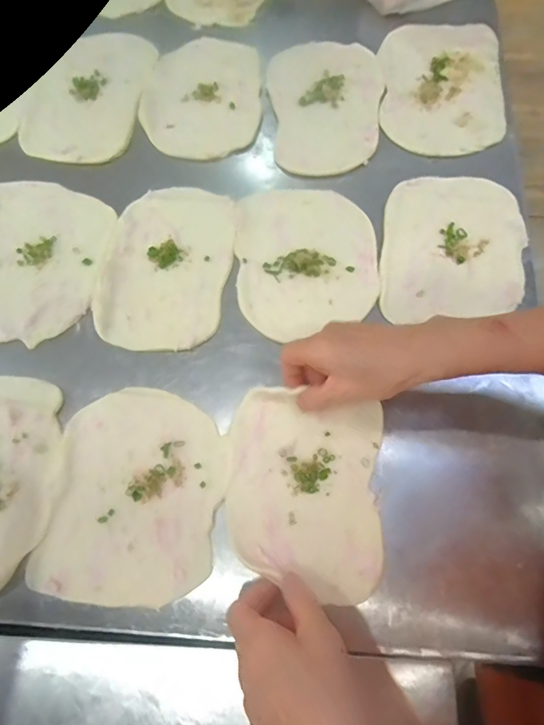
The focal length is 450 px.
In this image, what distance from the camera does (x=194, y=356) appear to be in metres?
0.404

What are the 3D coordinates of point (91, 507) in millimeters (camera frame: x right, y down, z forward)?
(-145, 116, 358)

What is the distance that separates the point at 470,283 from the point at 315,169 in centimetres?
19.9

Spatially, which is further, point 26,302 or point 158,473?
point 26,302

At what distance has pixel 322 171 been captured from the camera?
0.471 metres

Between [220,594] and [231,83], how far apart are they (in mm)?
527

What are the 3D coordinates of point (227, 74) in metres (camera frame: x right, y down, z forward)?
(-0.052, -0.334, 0.517)

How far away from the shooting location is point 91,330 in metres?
0.420

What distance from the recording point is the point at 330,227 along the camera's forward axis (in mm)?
437

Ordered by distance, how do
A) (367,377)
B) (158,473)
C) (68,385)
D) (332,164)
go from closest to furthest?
(367,377) → (158,473) → (68,385) → (332,164)

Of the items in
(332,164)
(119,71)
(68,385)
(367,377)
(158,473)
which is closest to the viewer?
(367,377)

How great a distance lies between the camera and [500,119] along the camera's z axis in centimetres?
48.0

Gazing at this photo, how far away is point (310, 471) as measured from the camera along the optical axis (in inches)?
14.12

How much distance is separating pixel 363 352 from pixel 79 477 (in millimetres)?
252

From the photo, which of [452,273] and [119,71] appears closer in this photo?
[452,273]

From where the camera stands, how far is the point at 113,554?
0.346m

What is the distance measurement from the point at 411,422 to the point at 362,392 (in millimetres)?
79

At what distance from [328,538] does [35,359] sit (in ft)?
0.998

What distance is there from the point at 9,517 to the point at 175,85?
1.580 ft

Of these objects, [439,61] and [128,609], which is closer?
[128,609]

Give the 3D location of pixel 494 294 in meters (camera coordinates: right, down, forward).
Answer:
(0.207, -0.064, 0.415)

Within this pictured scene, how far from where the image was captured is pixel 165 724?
12.51 inches

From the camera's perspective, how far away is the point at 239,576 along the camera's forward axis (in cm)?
34.4
